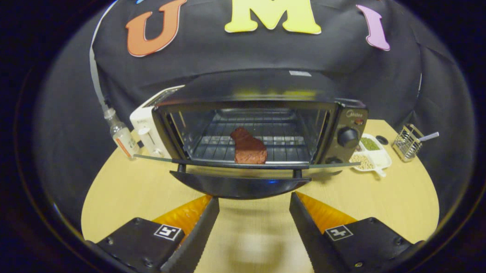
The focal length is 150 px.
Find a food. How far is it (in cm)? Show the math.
Position in the image: (249, 147)
Edges: (234, 145), (264, 145)
Size in the image = 264 - 234 = 30 px
True size ~ 5.8 cm
Depth = focal length * true size / size in the image = 150 * 5.8 / 30 = 29.0 cm
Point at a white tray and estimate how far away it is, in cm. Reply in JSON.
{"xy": [379, 157], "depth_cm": 30.7}
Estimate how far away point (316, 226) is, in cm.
8.0
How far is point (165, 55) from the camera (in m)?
0.407
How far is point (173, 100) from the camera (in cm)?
19.8
